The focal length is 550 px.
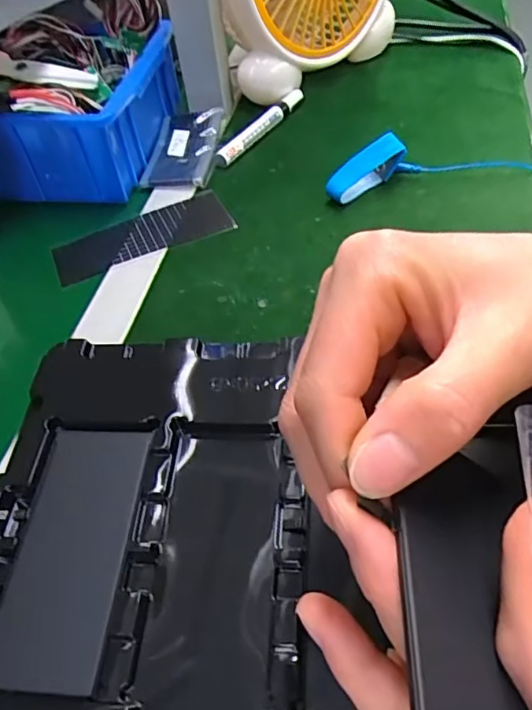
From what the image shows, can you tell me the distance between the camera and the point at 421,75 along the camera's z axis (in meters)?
0.598

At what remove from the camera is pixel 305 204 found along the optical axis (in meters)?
0.469

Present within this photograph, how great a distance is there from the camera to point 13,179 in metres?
0.495

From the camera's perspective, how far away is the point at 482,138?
1.681 feet

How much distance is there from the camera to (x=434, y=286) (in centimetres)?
15.2

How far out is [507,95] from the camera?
0.551 meters

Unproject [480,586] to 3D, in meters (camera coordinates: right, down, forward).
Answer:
(0.054, 0.058, 0.139)

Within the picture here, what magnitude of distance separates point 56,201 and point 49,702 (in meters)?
0.422

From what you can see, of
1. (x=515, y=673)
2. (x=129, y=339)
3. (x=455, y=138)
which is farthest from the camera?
(x=455, y=138)

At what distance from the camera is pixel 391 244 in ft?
0.511

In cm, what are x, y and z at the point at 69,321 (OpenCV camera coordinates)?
(-24.0, -4.1, 67.5)

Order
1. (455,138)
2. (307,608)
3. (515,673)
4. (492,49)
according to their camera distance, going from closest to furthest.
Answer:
(515,673) < (307,608) < (455,138) < (492,49)

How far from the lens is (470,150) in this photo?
1.643 ft

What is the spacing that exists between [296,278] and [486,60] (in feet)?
1.333

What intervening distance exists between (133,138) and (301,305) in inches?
9.12

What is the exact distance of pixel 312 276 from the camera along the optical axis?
41.2cm

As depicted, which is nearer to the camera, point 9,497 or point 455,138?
point 9,497

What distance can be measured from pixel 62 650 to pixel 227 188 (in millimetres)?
381

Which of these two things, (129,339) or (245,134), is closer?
(129,339)

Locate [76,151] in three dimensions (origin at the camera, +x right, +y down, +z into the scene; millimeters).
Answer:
(-157, -169, 458)

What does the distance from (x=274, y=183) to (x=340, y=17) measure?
0.900 feet

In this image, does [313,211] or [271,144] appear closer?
[313,211]

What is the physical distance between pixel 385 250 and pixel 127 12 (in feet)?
1.653
